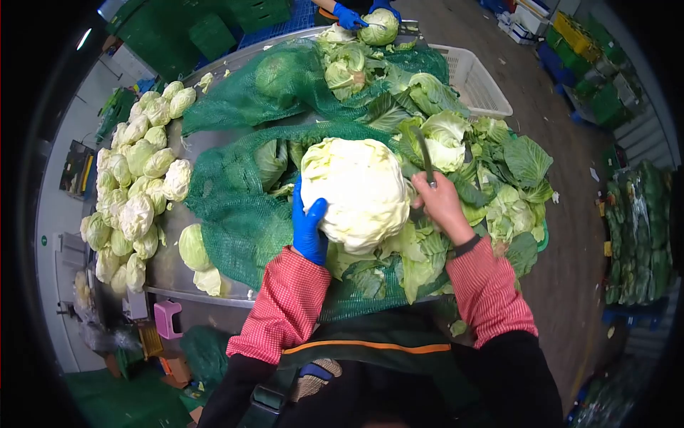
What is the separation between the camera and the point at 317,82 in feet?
1.76

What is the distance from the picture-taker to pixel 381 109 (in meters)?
0.55

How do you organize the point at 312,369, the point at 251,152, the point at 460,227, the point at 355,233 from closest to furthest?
1. the point at 312,369
2. the point at 355,233
3. the point at 460,227
4. the point at 251,152

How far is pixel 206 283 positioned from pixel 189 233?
0.548ft

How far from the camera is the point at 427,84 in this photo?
18.54 inches

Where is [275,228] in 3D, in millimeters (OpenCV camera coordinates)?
(-176, 14, 454)

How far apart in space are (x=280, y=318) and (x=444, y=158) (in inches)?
19.19

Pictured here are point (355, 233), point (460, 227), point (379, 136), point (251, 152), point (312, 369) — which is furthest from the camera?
point (379, 136)

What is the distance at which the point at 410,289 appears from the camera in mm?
430

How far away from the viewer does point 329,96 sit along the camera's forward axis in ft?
1.81

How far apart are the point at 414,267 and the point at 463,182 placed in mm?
208

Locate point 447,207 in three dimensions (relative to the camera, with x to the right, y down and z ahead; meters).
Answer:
(0.154, -0.024, 0.345)

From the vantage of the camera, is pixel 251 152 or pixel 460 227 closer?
pixel 460 227

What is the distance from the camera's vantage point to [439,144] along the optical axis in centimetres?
50.3

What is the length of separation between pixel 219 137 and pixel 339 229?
2.239ft

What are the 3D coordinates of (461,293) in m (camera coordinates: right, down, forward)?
(0.176, 0.118, 0.321)

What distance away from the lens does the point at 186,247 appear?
49.1 cm

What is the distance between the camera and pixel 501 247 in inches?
22.83

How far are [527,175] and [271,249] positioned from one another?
74.8 centimetres

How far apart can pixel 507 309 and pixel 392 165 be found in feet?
0.94

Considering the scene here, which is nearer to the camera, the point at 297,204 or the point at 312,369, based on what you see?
the point at 312,369

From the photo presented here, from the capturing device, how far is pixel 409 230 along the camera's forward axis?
491 mm
